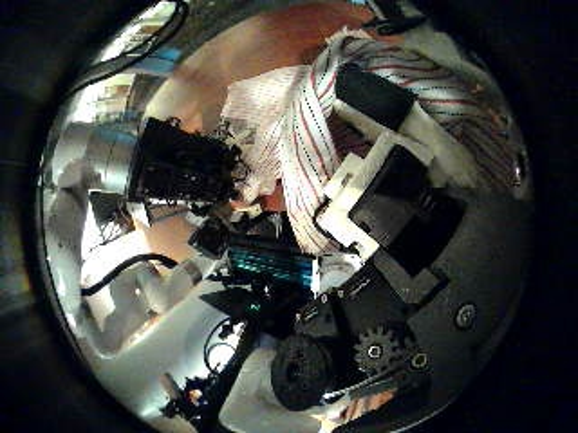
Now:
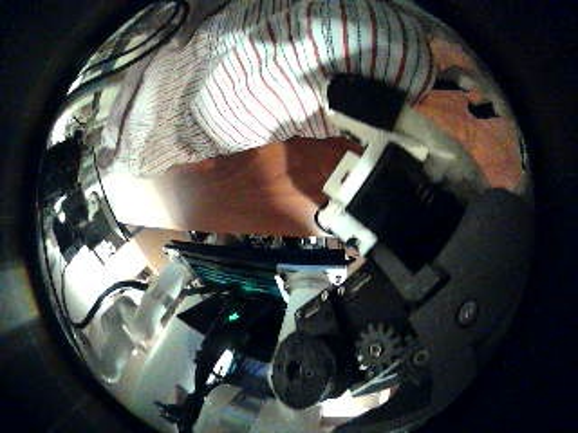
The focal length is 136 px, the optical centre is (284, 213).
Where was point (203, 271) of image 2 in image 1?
[239, 257]
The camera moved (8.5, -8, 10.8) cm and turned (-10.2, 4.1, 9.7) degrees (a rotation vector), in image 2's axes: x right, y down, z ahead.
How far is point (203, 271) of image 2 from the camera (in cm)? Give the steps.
Match in image 1: (239, 257)
Lens distortion: too large to triangulate
Depth by eye ≈ 37.7 cm
